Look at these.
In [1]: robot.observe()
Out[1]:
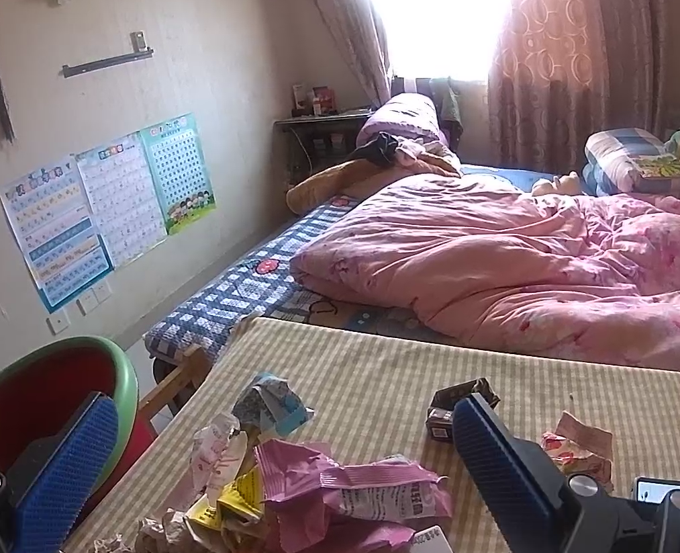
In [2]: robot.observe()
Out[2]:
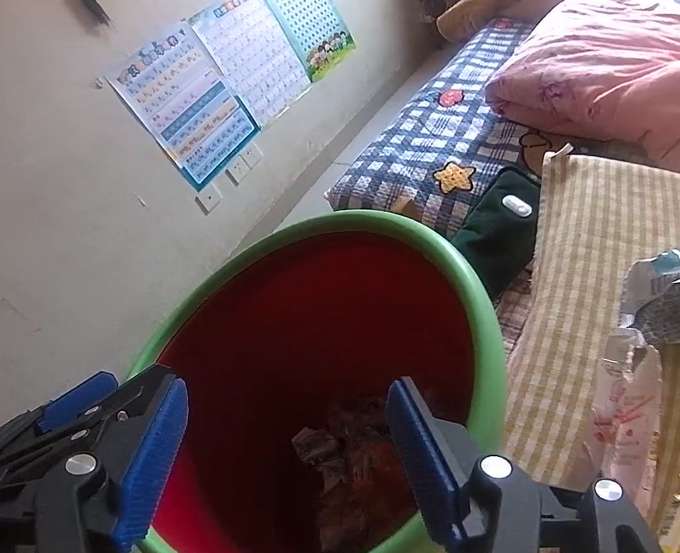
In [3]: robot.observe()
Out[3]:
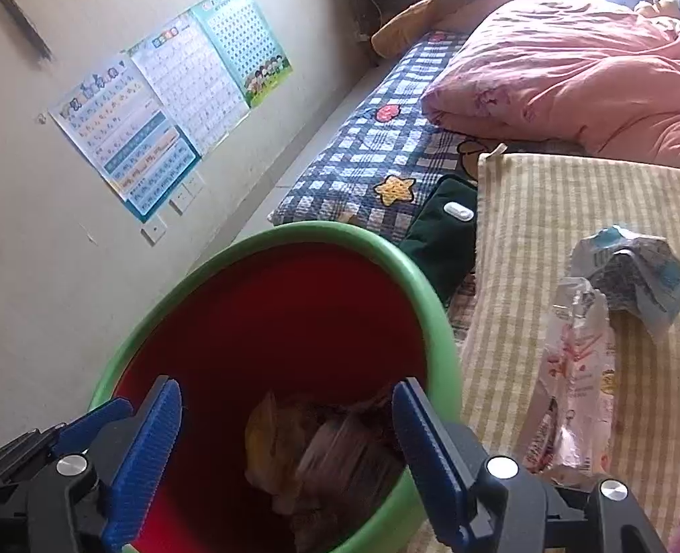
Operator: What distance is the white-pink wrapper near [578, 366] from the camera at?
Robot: 0.17 meters.
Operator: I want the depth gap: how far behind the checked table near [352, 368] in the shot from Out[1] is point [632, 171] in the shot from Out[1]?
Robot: 0.84 meters.
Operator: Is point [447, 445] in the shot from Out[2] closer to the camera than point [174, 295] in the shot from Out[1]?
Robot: Yes.
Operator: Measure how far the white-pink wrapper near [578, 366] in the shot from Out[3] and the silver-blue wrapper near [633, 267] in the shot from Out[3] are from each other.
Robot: 0.07 meters.
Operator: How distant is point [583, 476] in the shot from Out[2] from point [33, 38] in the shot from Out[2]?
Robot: 1.53 meters.
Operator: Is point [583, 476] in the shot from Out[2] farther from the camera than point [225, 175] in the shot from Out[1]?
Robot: No.
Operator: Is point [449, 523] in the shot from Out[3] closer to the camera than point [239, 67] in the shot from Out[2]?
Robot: Yes.
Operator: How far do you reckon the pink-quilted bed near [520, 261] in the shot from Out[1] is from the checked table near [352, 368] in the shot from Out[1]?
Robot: 0.68 meters.
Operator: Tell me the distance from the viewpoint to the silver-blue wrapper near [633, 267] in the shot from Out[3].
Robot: 0.19 meters.
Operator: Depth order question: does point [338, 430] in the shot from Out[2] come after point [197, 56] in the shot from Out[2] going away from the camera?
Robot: No.
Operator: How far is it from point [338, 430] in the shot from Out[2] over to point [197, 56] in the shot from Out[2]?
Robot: 1.46 meters.
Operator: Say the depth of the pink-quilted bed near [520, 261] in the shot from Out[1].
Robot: 0.93 meters.
